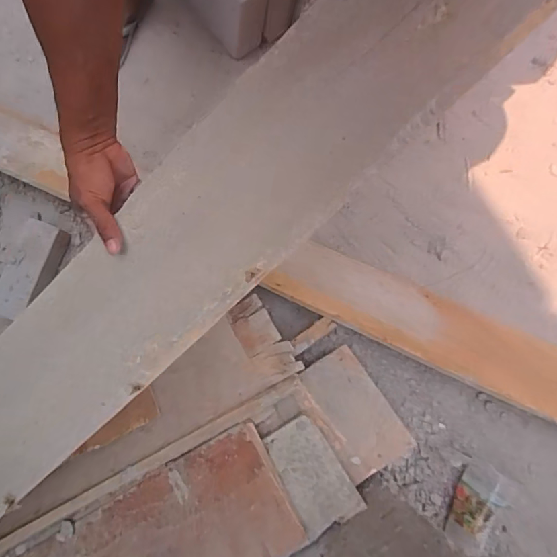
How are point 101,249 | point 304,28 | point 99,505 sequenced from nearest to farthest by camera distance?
point 304,28
point 101,249
point 99,505

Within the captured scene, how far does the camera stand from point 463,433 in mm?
974

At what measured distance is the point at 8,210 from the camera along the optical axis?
883 millimetres

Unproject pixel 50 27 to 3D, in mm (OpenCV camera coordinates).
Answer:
(-220, -243, 380)

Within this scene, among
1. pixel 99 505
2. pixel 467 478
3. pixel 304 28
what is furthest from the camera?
pixel 467 478

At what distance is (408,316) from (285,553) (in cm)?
45.6

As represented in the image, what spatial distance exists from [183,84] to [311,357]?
0.641 m

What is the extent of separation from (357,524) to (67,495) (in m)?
0.480

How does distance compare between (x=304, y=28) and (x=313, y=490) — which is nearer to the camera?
(x=304, y=28)

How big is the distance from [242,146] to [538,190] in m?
0.823

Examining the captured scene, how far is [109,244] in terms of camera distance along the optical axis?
19.09 inches

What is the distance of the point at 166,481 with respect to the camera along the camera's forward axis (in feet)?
2.575

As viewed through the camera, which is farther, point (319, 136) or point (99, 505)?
point (99, 505)

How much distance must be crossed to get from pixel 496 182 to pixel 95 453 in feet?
3.192

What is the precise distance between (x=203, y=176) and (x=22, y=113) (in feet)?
2.173

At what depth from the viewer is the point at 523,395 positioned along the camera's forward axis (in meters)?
0.923

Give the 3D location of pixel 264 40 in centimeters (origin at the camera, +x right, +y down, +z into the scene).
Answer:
(-3.8, -54.2, 98.2)

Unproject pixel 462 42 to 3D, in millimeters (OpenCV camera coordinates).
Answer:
(178, -240, 474)

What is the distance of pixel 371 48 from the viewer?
468 mm

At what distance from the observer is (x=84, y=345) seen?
527 millimetres

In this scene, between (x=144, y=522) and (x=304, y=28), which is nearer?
(x=304, y=28)

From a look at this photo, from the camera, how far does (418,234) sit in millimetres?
1019

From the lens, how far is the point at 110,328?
521mm
